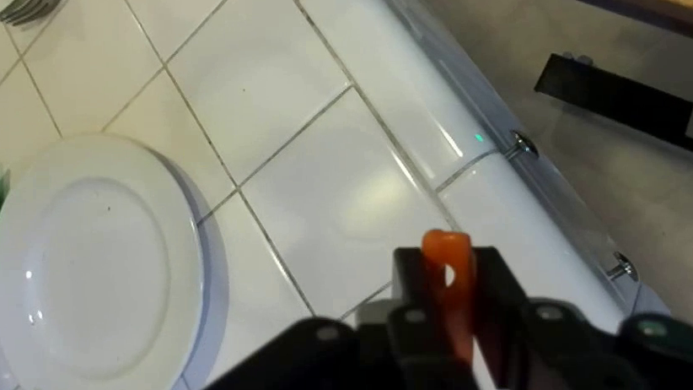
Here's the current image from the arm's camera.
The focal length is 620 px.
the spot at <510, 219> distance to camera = 13 inches
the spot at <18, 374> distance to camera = 18 inches
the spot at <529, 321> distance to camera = 5 inches
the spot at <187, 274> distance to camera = 16 inches
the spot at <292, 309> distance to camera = 15 inches
